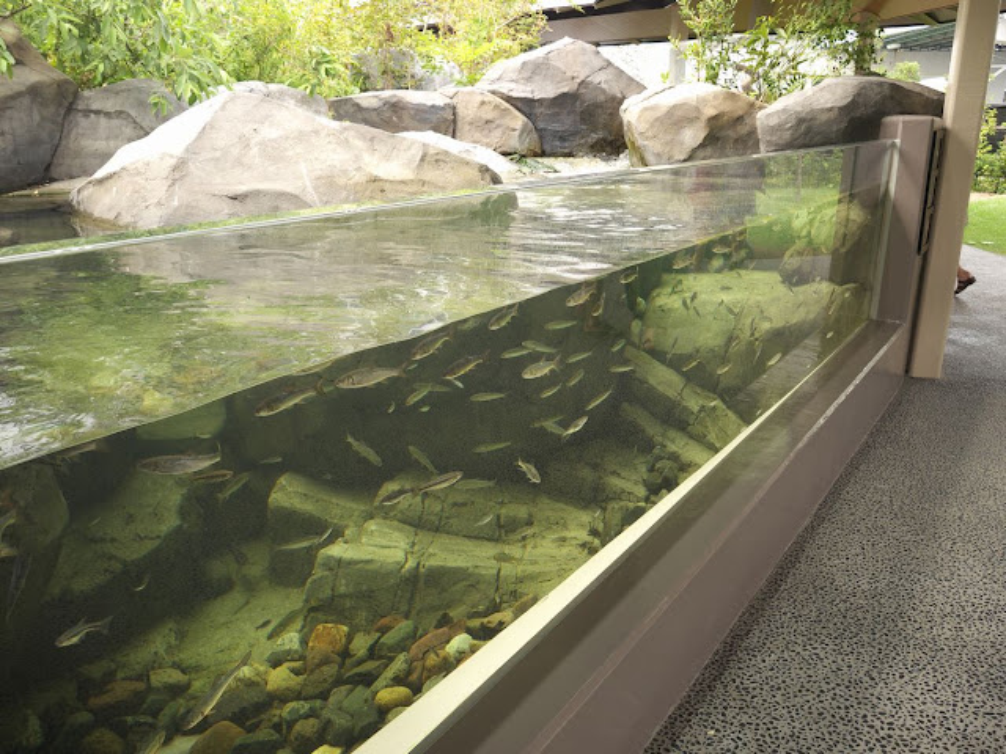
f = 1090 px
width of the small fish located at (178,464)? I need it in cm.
2.4 cm.
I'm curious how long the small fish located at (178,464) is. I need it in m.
0.114 m.
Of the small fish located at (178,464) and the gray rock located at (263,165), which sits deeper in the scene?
The gray rock.
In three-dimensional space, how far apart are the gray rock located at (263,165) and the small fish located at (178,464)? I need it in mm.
3508 mm.
